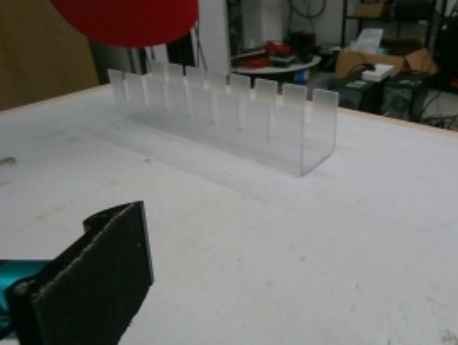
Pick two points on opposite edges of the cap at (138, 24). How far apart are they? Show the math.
Real size ~ 11.9 cm
Opposite edges: (71, 24), (194, 24)
Size in the image = 194 - 71 = 123 px
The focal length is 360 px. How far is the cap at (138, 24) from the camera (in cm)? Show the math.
Distance = focal length * real size / size in the image = 360 * 11.9 / 123 = 34.8 cm
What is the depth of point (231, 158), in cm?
39.0
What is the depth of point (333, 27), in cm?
329.6
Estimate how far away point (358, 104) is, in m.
1.629
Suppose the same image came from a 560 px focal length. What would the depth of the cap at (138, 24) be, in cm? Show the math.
Distance = focal length * real size / size in the image = 560 * 11.9 / 123 = 54.2 cm
